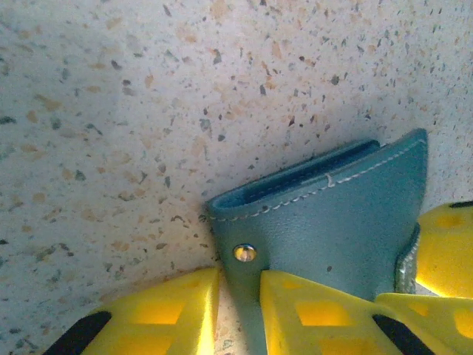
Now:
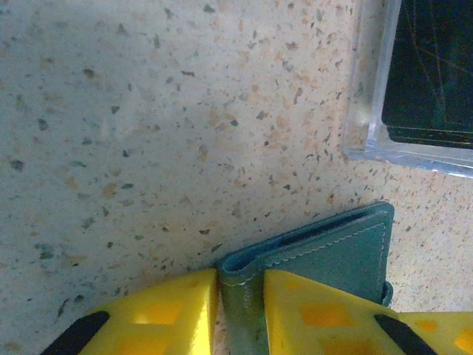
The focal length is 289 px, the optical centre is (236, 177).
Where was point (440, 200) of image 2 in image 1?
[381, 41]
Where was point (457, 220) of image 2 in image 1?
[417, 85]
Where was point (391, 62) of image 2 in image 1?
out of view
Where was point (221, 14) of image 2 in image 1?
out of view
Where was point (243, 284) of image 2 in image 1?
moved
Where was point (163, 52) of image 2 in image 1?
out of view
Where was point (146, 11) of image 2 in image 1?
out of view
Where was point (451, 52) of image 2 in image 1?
out of view
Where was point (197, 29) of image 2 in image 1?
out of view
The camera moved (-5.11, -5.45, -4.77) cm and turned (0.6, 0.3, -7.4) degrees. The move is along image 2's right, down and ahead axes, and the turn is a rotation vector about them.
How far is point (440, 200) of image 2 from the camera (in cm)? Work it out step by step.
Same point in image 1: (381, 41)
Lens distortion: small
Without the rotation = (381, 41) rotated by (-0.6, -0.3, 7.4) degrees = (394, 65)
Shift in y = 65 - 200 = -135 px
Pixels from centre = 65 - 177 = -112 px
Depth = (focal length * move down - pixels from centre * move ahead) / shift = (289 * (-5.45) - (-112) * (-4.77)) / (-135) = (-1575.05 - 534.24) / (-135) = -2109.29 / (-135) = 15.6 cm
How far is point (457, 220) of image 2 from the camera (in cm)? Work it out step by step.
Same point in image 1: (417, 85)
Lens distortion: small
Without the rotation = (417, 85) rotated by (-0.6, -0.3, 7.4) degrees = (424, 112)
Shift in y = 112 - 220 = -108 px
Pixels from centre = 112 - 177 = -65 px
Depth = (focal length * move down - pixels from centre * move ahead) / shift = (289 * (-5.45) - (-65) * (-4.77)) / (-108) = (-1575.05 - 310.05) / (-108) = -1885.1 / (-108) = 17.5 cm
